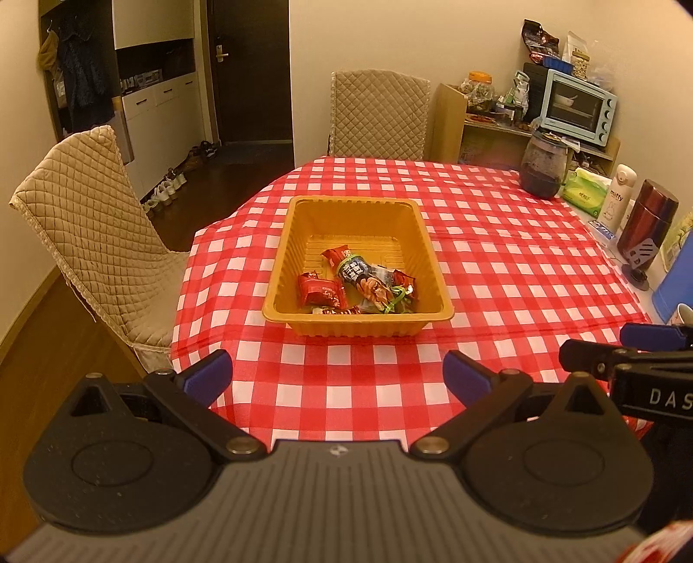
So how far away from us is the orange plastic tray seen at column 432, row 264 in this picture? I need it in inches. A rough figure will do. Say it as you would aloud.
Answer:
Sixteen inches.
For my depth test, please say which of the desk seen at column 510, row 277 and the point at column 477, row 88 is the farther object.
Answer:
The point at column 477, row 88.
the point at column 542, row 237 or the point at column 536, row 152 nearer to camera
Answer:
The point at column 542, row 237.
